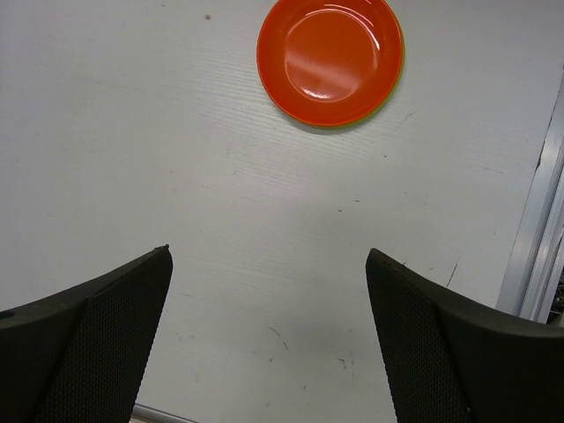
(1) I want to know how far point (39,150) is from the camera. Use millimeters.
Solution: Around 428 mm
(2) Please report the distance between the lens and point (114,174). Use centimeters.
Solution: Around 41.9 cm
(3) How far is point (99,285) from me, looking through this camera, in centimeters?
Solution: Around 9.9 cm
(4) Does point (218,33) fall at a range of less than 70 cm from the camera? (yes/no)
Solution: Yes
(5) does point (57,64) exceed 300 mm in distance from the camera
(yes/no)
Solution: Yes
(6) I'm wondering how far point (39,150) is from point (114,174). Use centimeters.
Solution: Around 10.5 cm
